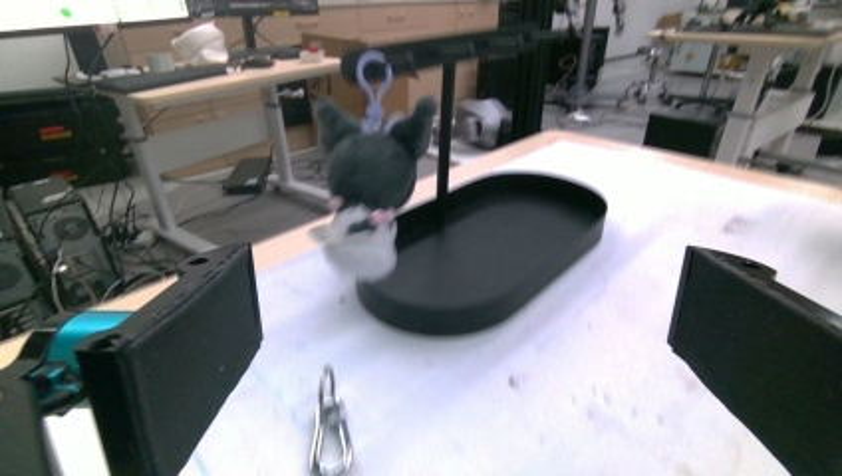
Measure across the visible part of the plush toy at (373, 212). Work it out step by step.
Actual size ≈ 11.2 cm
Edge pixels: (373, 278), (375, 132)
Size in pixels = √((375 − 373)² + (278 − 132)²) = 146 px
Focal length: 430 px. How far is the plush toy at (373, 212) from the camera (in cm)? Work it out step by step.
Distance from the camera = focal length × actual size ÷ size in pixels = 430 × 11.2 ÷ 146 = 33.0 cm
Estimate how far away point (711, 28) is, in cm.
179.9
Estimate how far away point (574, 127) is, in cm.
306.9
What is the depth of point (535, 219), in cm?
48.4
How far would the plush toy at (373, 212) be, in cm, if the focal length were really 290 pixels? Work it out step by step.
Distance from the camera = focal length × actual size ÷ size in pixels = 290 × 11.2 ÷ 146 = 22.2 cm
